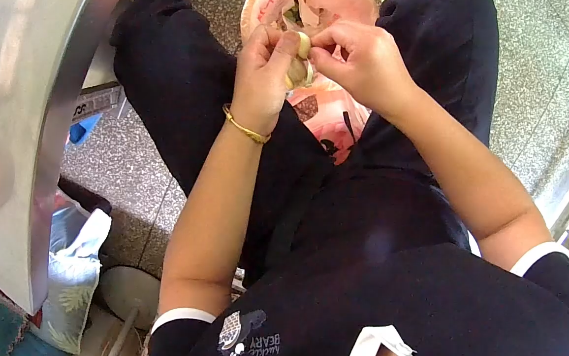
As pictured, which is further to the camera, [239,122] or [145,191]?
[145,191]

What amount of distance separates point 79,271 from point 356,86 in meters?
0.785

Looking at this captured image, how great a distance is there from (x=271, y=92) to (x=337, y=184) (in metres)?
0.154

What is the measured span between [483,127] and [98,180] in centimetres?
106.3

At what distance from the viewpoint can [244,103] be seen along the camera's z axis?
28.7cm

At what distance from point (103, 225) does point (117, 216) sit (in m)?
0.203

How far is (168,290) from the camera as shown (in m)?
0.303

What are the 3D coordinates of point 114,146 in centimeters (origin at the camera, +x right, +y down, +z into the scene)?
(-54.5, -10.1, 86.1)

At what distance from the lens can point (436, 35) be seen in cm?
36.0

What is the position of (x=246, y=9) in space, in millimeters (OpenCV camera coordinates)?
(-74, -325, 521)

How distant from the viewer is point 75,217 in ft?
2.248

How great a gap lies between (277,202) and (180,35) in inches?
9.39

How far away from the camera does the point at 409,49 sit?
39.8 centimetres

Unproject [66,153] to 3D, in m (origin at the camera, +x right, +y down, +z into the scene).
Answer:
(-0.758, -0.086, 0.856)

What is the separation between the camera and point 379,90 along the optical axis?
265mm

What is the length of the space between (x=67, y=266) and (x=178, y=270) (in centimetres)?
55.3

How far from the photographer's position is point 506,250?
233 mm

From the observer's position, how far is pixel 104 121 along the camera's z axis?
82.9 cm

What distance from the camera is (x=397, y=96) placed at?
263 millimetres
